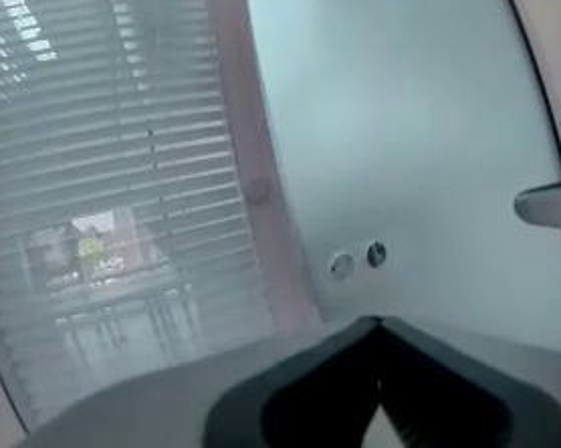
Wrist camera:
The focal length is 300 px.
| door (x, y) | (384,101) |
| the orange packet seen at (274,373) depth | not in frame |
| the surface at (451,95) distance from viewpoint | 20.9 in |
